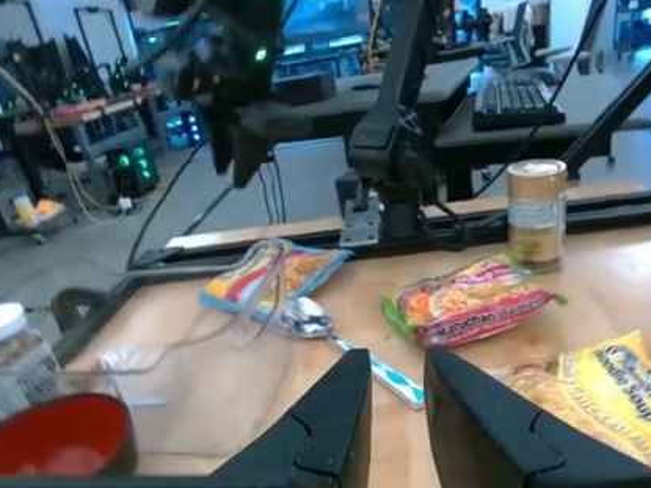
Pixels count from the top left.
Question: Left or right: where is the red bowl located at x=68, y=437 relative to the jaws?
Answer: left

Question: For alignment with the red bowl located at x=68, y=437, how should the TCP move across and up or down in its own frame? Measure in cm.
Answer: left: 20.1 cm, down: 16.6 cm

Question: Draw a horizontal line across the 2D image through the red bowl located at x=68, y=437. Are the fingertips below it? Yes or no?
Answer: no

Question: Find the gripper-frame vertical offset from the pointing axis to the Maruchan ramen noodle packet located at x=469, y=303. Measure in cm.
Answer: down: 11.8 cm

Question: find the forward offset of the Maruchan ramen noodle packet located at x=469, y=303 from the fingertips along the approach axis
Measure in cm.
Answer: about 31.0 cm

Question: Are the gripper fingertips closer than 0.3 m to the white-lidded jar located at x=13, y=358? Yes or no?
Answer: no

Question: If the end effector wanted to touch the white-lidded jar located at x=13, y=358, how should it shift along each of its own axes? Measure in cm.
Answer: left: 26.5 cm, down: 13.6 cm, forward: 24.2 cm

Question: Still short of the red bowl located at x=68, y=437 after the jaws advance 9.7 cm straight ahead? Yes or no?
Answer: yes

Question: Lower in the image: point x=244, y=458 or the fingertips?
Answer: point x=244, y=458

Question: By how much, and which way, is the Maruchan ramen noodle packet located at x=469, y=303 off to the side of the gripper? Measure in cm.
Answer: right: 9.6 cm

